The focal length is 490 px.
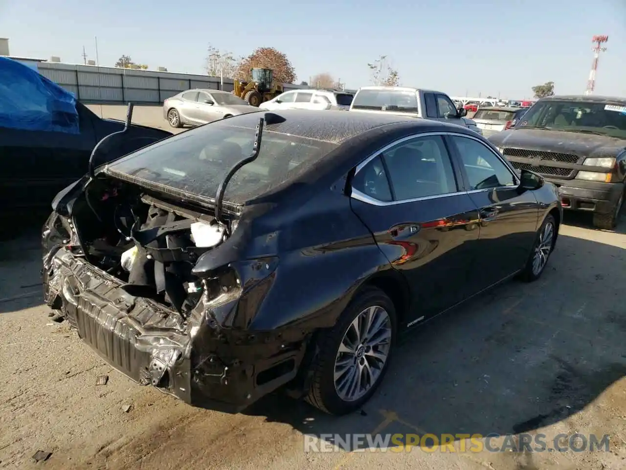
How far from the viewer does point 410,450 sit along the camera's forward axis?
272 centimetres

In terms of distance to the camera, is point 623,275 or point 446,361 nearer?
point 446,361

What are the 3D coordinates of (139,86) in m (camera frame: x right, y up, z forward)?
(-12.69, 10.83, 36.00)

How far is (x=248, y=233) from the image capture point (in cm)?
232

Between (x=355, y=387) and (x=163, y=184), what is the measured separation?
5.48 feet

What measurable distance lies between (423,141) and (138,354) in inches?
90.2

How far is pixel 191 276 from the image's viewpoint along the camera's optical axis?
2.75 meters

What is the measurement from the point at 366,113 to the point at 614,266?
4.11 m

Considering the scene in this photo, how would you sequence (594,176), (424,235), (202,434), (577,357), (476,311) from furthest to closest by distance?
(594,176) > (476,311) > (577,357) > (424,235) > (202,434)

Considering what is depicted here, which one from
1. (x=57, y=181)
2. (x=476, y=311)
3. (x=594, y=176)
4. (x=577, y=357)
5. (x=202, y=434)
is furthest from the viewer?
(x=594, y=176)

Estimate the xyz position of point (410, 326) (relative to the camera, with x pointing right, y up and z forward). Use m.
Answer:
(0.66, -0.62, 3.34)

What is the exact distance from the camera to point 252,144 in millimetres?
3250

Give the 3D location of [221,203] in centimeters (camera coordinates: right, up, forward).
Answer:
(-45, 15, 244)

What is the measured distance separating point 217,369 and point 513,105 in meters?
52.3

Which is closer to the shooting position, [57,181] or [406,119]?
[406,119]

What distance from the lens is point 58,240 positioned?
3344 mm

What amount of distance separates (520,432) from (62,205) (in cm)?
324

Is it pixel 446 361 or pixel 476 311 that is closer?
pixel 446 361

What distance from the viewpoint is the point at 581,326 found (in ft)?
14.2

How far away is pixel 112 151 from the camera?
16.0 ft

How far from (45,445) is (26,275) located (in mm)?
2531

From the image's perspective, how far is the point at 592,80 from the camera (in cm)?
4375

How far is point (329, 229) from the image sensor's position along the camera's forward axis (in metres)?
2.60
